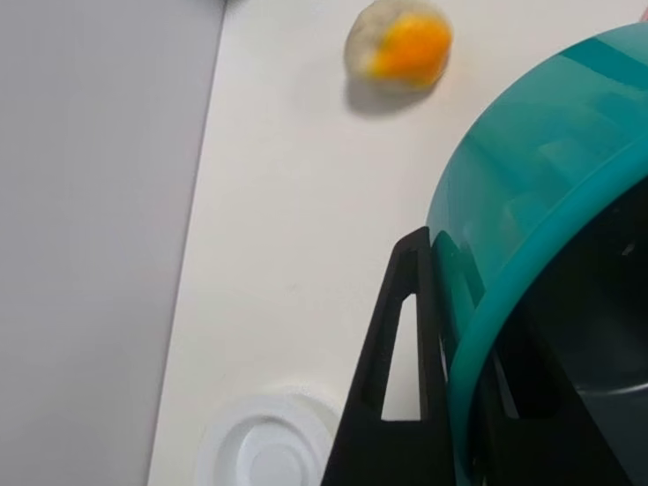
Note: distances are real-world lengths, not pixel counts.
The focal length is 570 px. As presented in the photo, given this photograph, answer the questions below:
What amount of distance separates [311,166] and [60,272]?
0.554ft

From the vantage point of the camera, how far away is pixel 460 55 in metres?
0.353

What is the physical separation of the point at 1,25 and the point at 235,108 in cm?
15.6

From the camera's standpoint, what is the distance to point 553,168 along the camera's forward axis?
0.196 feet

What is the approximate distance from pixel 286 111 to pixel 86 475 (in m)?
0.278

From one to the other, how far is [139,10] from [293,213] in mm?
165

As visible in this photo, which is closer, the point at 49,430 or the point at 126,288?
the point at 49,430

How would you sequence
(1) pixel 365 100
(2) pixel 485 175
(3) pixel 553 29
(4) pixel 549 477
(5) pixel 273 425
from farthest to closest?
(1) pixel 365 100
(5) pixel 273 425
(3) pixel 553 29
(2) pixel 485 175
(4) pixel 549 477

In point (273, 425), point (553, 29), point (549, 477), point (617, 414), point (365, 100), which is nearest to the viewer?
point (549, 477)

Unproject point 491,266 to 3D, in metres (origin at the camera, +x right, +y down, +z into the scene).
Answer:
(0.018, 0.003, 0.060)

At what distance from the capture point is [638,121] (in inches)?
2.11

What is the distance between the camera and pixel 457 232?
76 millimetres

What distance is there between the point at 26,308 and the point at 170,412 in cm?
13.4

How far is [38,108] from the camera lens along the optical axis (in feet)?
1.119

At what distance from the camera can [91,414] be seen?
386 millimetres

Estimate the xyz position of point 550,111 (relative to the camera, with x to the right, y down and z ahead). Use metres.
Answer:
(0.029, -0.017, 0.071)

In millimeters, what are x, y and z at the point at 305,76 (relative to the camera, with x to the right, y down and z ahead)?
(-11, -117, 410)

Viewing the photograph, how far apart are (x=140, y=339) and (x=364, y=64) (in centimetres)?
24.3

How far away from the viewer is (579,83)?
0.235 ft

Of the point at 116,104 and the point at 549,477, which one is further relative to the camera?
the point at 116,104

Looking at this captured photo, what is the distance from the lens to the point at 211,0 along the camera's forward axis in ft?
1.469

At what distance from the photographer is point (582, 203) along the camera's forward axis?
0.053m

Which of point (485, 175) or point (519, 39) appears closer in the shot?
point (485, 175)
